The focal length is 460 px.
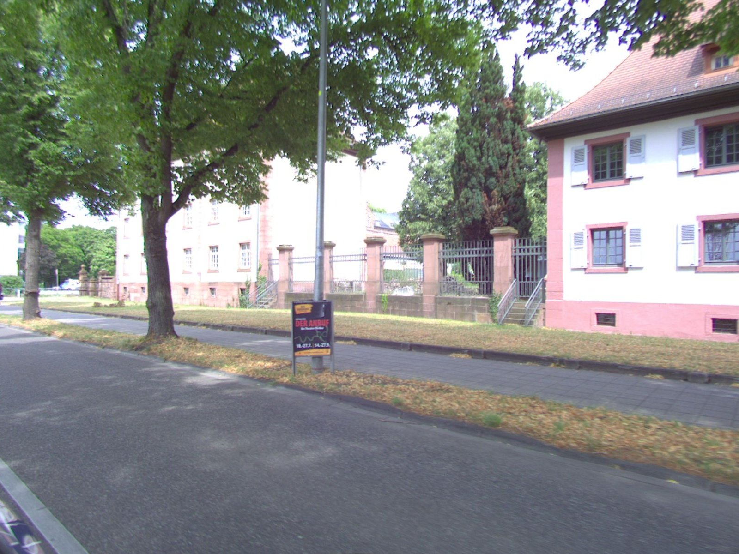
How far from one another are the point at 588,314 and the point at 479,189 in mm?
6343

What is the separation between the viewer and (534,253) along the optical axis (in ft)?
58.7

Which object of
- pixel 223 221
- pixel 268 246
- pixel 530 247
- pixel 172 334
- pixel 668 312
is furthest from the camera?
pixel 223 221

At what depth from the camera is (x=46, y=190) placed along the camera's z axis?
58.4ft

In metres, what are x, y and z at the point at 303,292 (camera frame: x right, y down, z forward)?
(-4.47, 1.06, 30.89)

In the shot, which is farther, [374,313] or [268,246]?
[268,246]

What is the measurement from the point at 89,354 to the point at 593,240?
1583 cm

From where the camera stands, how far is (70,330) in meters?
15.8

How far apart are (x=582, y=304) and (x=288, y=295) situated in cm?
1609

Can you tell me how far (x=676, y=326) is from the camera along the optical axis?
14.6 meters

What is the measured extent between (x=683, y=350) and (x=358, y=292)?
1992 centimetres

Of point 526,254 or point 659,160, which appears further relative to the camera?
point 526,254

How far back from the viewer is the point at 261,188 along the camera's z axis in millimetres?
15620

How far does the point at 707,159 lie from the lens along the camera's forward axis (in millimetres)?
14492

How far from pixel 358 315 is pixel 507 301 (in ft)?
21.9

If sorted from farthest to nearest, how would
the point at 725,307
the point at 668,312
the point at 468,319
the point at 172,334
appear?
1. the point at 468,319
2. the point at 668,312
3. the point at 725,307
4. the point at 172,334

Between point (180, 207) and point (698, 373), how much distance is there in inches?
429

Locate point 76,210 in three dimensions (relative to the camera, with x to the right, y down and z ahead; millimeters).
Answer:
(-14299, -3155, 22179)

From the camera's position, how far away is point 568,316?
1672 centimetres

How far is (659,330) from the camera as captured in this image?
14893 mm

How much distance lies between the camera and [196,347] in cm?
1029

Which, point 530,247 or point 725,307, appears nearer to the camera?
point 725,307

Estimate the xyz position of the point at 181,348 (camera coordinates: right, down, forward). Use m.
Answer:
(-4.12, 1.52, 10.01)
